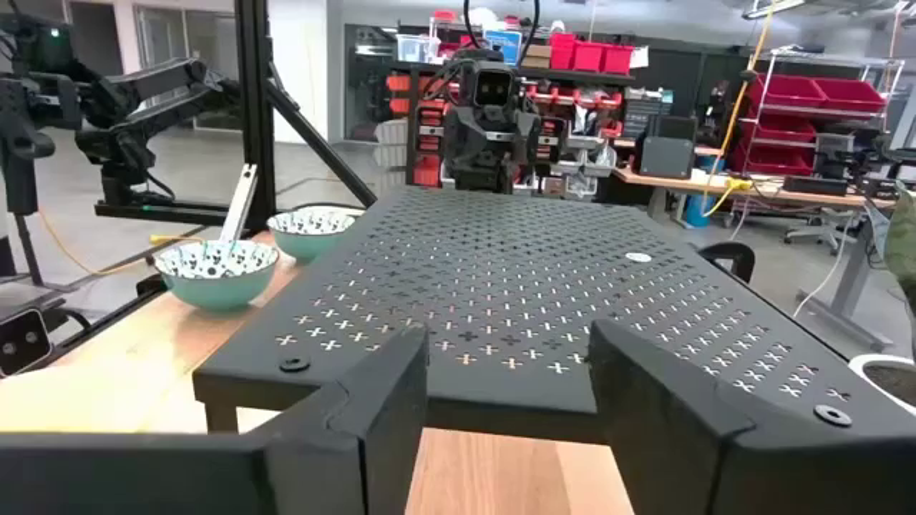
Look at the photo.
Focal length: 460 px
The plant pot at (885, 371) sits 396 millimetres from the gripper's fingertips.
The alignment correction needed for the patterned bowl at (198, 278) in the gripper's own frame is 258 millimetres left and 113 millimetres down.
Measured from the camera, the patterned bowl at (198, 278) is 430 millimetres away.
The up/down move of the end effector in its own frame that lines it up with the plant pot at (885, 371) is 146 millimetres down.
